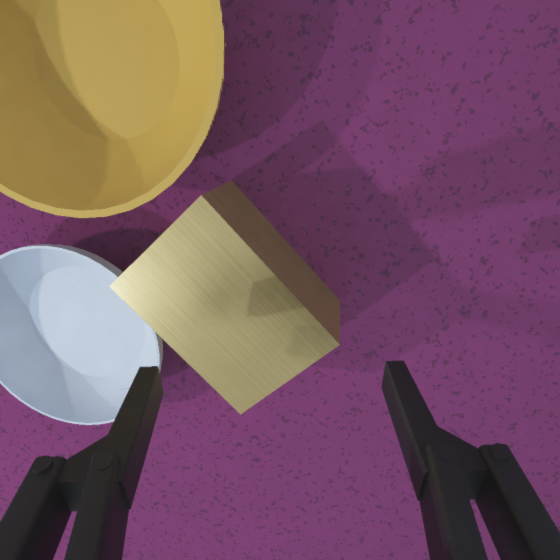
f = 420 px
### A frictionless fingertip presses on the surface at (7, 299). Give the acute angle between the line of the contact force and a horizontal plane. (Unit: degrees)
49°.

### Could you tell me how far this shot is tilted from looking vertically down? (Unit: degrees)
22°.

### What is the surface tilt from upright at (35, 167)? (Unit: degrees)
32°.

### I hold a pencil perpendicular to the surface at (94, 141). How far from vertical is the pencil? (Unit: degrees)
33°.

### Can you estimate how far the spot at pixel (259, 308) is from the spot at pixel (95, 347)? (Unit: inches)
4.5 inches.

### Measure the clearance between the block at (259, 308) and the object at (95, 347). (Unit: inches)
0.2 inches.

